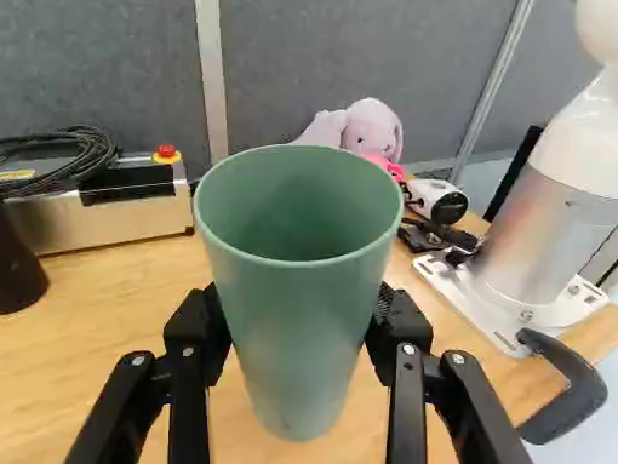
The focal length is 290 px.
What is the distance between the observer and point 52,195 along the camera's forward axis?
370mm

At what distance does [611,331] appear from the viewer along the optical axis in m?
0.413

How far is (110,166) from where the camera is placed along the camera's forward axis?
1.435 ft

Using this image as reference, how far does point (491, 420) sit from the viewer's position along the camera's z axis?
9.7cm

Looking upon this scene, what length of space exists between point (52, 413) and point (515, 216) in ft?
1.828

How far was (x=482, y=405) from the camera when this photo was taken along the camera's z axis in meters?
0.103

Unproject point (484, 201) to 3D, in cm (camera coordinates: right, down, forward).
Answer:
(76.9, -13.4, 129.1)

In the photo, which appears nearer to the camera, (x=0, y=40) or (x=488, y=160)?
(x=0, y=40)

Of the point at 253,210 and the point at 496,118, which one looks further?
the point at 496,118

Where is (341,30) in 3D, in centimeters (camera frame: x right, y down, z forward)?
(6.9, -43.6, 61.4)

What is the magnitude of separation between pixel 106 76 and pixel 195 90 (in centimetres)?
15.0

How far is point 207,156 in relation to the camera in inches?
25.44

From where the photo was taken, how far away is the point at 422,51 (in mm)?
730

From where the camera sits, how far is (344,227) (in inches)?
5.32

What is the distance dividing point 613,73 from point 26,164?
75.2cm

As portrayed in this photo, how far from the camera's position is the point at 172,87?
537mm

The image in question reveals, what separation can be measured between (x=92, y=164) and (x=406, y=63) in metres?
0.728

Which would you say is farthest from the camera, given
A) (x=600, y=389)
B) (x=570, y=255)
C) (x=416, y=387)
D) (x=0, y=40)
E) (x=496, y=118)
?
(x=496, y=118)

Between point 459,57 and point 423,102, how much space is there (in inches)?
5.73

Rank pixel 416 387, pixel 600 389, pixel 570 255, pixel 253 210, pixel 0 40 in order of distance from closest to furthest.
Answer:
pixel 416 387, pixel 253 210, pixel 600 389, pixel 570 255, pixel 0 40

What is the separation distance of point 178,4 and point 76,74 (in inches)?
8.25

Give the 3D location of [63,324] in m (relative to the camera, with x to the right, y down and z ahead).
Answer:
(-0.294, 0.110, 0.336)

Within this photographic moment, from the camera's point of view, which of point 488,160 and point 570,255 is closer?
point 570,255
